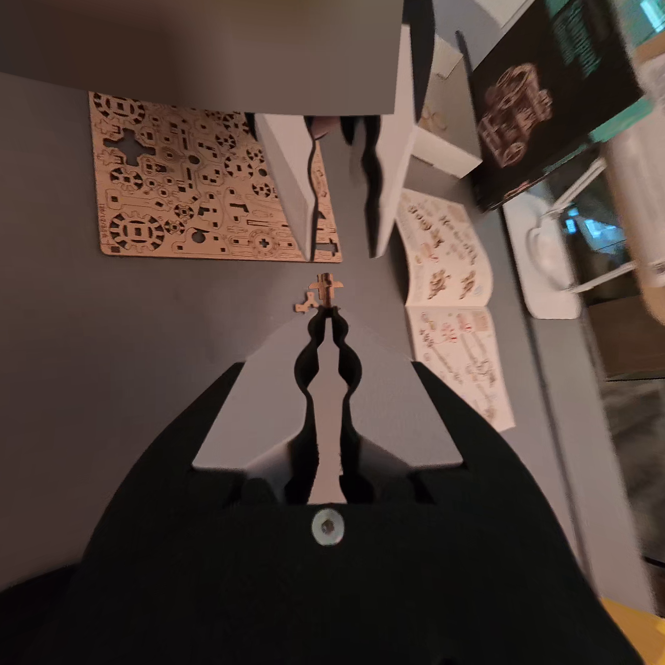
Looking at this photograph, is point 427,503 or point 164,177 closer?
point 427,503

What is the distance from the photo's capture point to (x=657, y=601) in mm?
1809

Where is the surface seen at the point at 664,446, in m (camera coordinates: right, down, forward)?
(2.914, 1.006, 2.452)

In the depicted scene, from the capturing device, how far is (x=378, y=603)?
42 millimetres

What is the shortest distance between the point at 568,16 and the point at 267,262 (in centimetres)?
42.5

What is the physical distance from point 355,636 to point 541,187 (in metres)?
0.711

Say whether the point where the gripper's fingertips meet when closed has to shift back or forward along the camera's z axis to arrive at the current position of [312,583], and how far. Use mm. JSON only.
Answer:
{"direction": "back", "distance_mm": 110}

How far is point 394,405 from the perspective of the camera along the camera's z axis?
0.079 meters

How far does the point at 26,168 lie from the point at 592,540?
27.12 inches

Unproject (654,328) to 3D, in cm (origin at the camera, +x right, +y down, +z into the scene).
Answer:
(221.0, -3.0, 191.7)

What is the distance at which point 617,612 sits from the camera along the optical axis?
255 millimetres

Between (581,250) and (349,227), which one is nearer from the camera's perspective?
(349,227)

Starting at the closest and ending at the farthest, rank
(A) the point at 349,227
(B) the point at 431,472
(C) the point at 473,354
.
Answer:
1. (B) the point at 431,472
2. (A) the point at 349,227
3. (C) the point at 473,354

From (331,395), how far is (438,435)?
16.9 centimetres

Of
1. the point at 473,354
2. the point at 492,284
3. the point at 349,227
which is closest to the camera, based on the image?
the point at 349,227

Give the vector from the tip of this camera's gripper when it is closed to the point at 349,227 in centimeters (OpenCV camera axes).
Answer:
(1.9, -9.3, 13.1)

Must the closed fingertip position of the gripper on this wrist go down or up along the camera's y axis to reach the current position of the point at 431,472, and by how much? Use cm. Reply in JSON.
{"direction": "down", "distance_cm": 4.5}

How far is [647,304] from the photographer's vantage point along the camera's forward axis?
30.9 centimetres

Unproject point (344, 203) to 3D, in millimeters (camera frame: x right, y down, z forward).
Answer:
(12, -133, 287)

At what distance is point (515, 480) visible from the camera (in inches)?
2.41

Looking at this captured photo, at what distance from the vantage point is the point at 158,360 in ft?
0.595

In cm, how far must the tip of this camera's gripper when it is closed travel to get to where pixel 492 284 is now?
32.7

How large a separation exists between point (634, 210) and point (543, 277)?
15.3 centimetres

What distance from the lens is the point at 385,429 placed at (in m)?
0.072

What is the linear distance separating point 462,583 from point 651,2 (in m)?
4.239

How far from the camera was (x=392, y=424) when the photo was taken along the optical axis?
0.242 feet

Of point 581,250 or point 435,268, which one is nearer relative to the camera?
point 435,268
